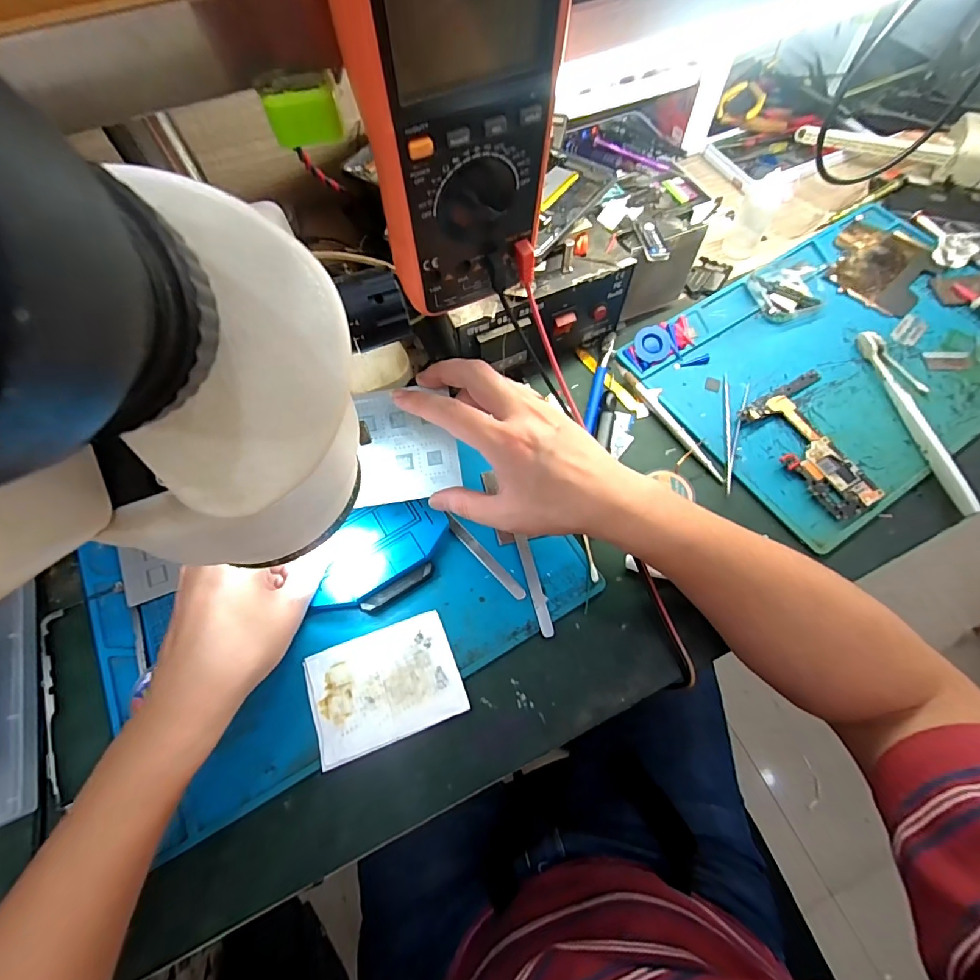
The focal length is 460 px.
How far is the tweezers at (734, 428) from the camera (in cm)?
40.4
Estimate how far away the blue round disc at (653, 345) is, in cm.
44.1
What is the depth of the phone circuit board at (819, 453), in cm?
39.9
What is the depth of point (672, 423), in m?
0.412
